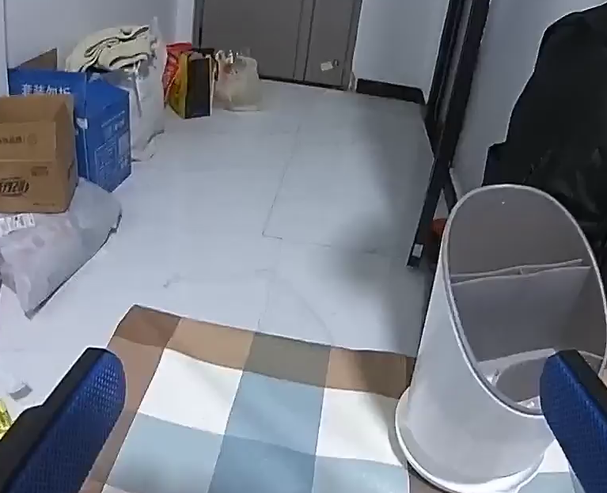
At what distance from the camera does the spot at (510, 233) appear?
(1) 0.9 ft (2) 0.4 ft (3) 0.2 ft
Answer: 1
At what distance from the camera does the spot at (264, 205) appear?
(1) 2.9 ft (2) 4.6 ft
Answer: 2
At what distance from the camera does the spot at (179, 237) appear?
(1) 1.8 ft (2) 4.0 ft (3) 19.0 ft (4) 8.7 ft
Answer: 2
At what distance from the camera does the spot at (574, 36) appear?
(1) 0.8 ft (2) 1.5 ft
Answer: 2
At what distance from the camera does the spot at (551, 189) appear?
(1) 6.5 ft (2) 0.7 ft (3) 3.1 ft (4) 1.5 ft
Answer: 4
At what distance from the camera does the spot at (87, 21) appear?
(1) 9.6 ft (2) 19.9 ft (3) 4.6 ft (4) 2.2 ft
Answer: 3
